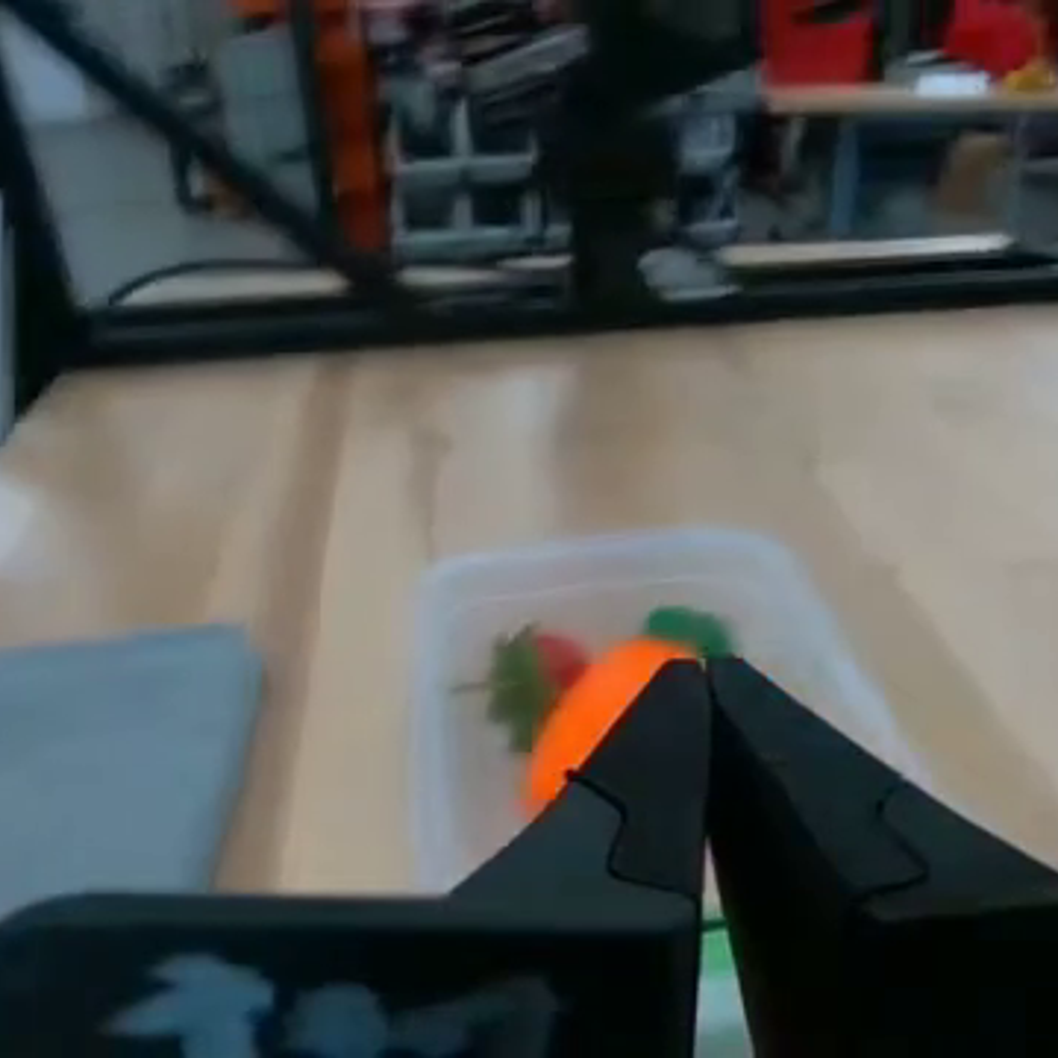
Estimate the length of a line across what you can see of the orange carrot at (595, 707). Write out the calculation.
Physical span ≈ 5.8 cm
Edges: (527, 775), (663, 641)
Apparent span = √((663 − 527)² + (775 − 641)²) = 191 px
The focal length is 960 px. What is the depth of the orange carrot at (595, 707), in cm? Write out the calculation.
Distance = focal length × physical span ÷ apparent span = 960 × 5.8 ÷ 191 = 29.2 cm
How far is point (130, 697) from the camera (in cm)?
30.6
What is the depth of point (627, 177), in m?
0.589
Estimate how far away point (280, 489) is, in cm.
45.0
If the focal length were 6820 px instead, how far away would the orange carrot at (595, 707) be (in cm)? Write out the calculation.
Distance = focal length × physical span ÷ apparent span = 6820 × 5.8 ÷ 191 = 207.1 cm
